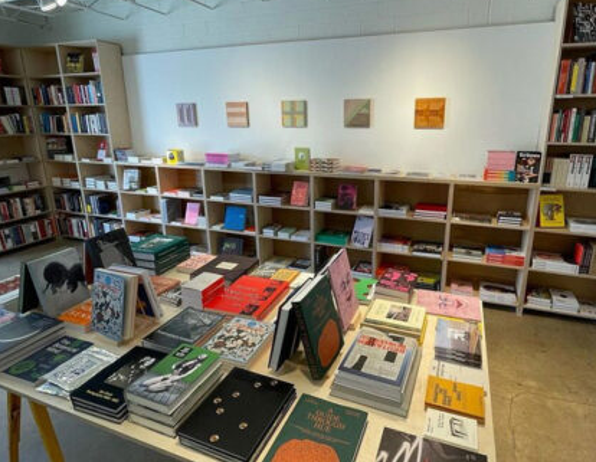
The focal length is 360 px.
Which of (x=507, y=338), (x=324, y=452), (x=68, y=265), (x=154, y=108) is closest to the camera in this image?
(x=324, y=452)

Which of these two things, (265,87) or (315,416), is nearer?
(315,416)

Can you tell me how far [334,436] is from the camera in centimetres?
116

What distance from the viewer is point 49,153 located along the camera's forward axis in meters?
5.00

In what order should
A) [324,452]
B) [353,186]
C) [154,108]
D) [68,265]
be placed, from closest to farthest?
[324,452] → [68,265] → [353,186] → [154,108]

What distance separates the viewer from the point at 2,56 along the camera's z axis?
480cm

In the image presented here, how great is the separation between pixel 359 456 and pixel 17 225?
552cm

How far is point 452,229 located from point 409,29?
1869 mm

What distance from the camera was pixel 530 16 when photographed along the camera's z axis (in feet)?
8.93

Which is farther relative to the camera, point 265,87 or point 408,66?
point 265,87

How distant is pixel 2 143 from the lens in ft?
16.4

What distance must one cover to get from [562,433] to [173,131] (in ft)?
14.4

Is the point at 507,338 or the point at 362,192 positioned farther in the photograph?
the point at 362,192

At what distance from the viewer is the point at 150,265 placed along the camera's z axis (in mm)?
2181

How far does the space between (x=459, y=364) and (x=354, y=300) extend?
521mm

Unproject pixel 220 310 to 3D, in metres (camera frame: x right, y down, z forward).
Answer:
(-0.37, 0.37, 1.80)

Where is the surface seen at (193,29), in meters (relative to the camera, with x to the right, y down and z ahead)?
(-1.14, -2.23, 3.92)

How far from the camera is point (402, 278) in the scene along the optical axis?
7.23ft

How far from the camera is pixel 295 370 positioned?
4.75 feet

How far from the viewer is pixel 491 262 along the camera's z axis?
307 cm

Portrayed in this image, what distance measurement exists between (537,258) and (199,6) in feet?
13.6

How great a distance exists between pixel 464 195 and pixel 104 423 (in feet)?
10.2

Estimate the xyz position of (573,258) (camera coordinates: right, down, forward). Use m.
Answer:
(2.34, 0.22, 2.99)
